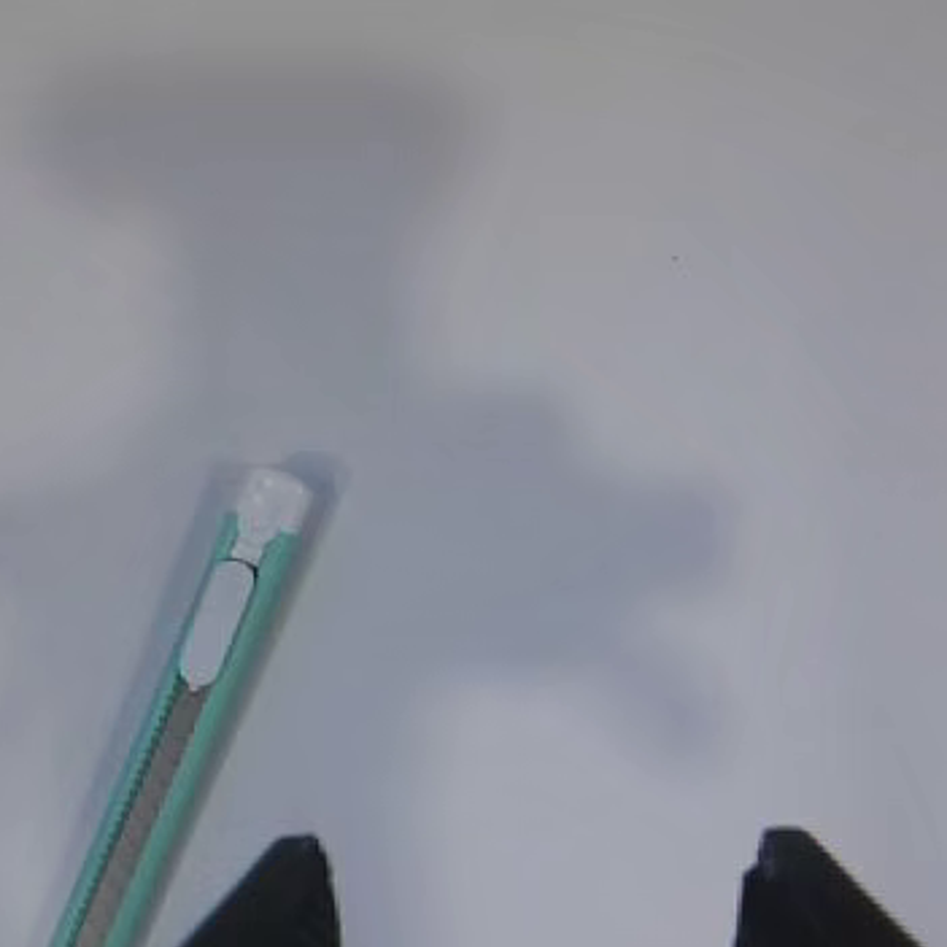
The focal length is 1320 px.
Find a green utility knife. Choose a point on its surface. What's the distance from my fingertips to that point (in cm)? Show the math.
Where the fingertips would meet: pixel (532, 871), depth ≈ 12.1 cm
Green utility knife: pixel (190, 719), depth ≈ 29.1 cm
Forward = object depth - fingertip depth = 29.1 - 12.1 = 17.0 cm
Right of the fingertips ≈ -7.7 cm
Down from the fingertips ≈ 0.2 cm
Distance = √(forward² + right² + down²) = √(17.0² + (-7.7)² + 0.2²) = 18.7 cm
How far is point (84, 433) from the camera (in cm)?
30.6
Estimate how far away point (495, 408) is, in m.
0.306
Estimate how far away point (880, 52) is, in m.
0.313
